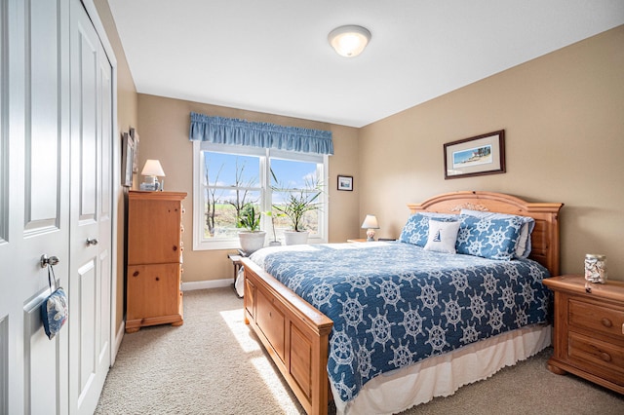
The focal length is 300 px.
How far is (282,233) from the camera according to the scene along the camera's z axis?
4773 millimetres

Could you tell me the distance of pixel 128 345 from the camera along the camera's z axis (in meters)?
2.52

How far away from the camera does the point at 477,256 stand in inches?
105

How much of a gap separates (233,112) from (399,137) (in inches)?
96.6

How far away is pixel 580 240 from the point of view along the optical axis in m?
2.56

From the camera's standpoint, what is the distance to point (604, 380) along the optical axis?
77.0 inches

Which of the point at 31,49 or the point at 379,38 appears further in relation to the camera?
the point at 379,38

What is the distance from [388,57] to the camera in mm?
2885

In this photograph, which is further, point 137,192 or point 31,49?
point 137,192

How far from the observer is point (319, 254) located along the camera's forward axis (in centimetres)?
265

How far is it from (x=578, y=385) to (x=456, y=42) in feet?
8.98

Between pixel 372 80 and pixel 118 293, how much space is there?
3.28 m

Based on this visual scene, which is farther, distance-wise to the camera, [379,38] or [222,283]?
[222,283]

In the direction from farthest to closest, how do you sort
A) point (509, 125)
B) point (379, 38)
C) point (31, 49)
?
point (509, 125) → point (379, 38) → point (31, 49)

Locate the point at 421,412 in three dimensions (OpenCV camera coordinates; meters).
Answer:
(0.63, 1.18, 1.74)

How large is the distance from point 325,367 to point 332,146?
156 inches

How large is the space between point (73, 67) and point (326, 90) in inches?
110

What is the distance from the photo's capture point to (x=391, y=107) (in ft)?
14.1

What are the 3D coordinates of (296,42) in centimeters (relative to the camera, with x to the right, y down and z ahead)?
(-13, -144, 263)

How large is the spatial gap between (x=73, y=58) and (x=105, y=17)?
1.06m

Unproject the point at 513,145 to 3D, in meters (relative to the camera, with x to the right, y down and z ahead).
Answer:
(2.03, -0.63, 3.05)

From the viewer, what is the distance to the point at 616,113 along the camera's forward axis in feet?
7.74

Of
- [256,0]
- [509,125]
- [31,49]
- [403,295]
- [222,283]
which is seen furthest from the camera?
[222,283]
